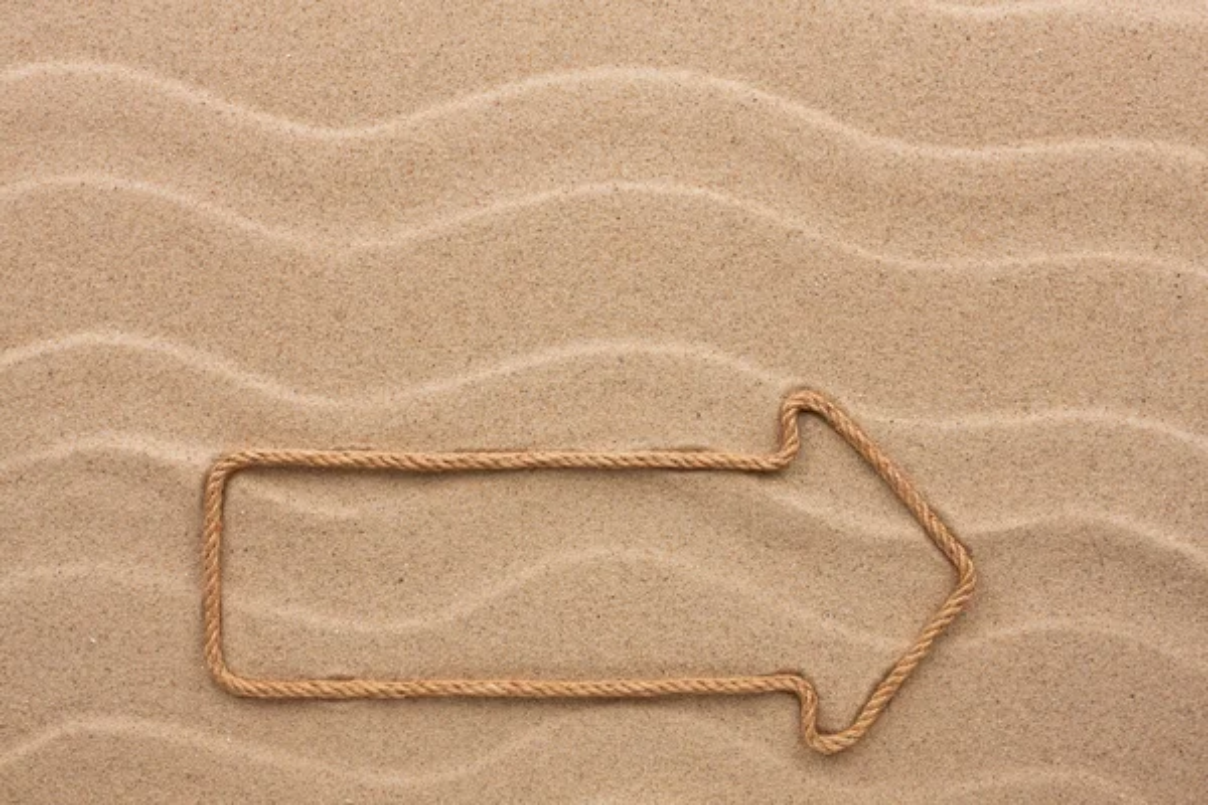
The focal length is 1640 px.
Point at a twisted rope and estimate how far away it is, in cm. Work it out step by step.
Position in the image: (594, 463)
Opposite edges: (208, 572), (975, 578)
Apparent span = √((975 − 208)² + (578 − 572)²) = 767 px
Actual span ≈ 30.0 cm
Depth = focal length × actual span / apparent span = 1640 × 30.0 / 767 = 64.1 cm
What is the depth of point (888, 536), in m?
0.649
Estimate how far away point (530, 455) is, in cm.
64.0
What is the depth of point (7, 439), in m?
0.640
